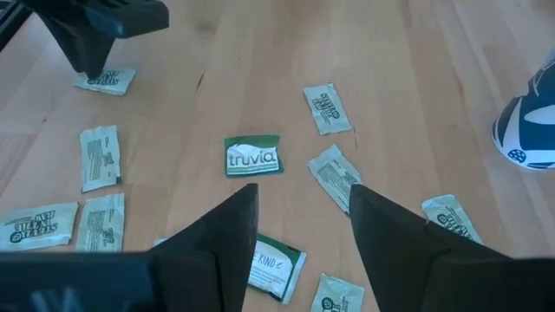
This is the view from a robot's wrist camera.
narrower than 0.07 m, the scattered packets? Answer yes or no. yes
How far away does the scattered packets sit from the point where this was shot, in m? 0.257
